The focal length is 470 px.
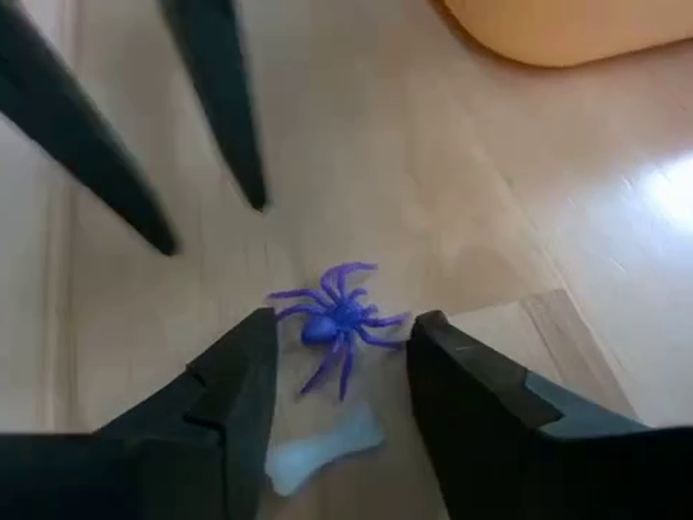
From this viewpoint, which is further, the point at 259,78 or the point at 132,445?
the point at 259,78

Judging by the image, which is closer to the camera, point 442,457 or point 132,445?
point 132,445

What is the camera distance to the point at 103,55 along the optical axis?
14.5 cm

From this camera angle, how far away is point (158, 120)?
134 mm

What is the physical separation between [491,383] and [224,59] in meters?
0.07

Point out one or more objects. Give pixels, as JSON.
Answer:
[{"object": "white bone", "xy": [324, 448]}]

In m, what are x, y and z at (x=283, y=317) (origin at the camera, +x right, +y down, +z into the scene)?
(-0.015, 0.013, 0.108)

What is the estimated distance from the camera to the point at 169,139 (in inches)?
5.14

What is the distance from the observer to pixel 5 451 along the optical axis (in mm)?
32

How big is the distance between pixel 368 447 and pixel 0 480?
0.246 feet

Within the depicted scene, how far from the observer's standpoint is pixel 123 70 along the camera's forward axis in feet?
0.47

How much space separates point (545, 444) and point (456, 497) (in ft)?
0.10

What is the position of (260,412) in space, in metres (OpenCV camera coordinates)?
(-0.015, 0.026, 0.080)

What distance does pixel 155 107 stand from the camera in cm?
13.6

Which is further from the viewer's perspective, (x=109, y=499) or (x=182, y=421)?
(x=182, y=421)

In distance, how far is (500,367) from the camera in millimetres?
80

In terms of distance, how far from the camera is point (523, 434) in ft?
0.21
